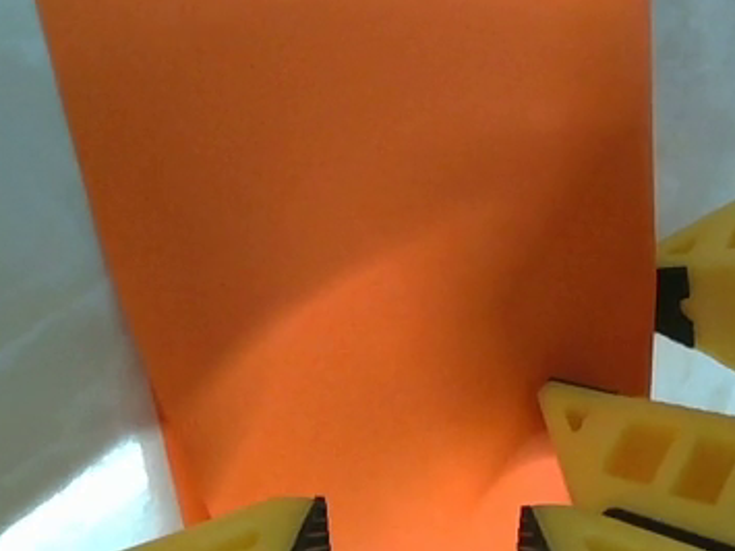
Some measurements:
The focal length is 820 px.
estimated depth of the point at (613, 438): 12.9 centimeters
estimated depth of the point at (541, 471): 15.7 centimeters
estimated depth of the point at (3, 537): 10.1 centimeters
estimated depth of the point at (709, 543): 10.4 centimeters
estimated depth of the point at (485, 27): 12.7 centimeters
estimated depth of the point at (81, 510): 10.6 centimeters
the point at (551, 220) depth: 14.4 centimeters
distance the point at (81, 510) to the point at (485, 27): 9.0 centimeters
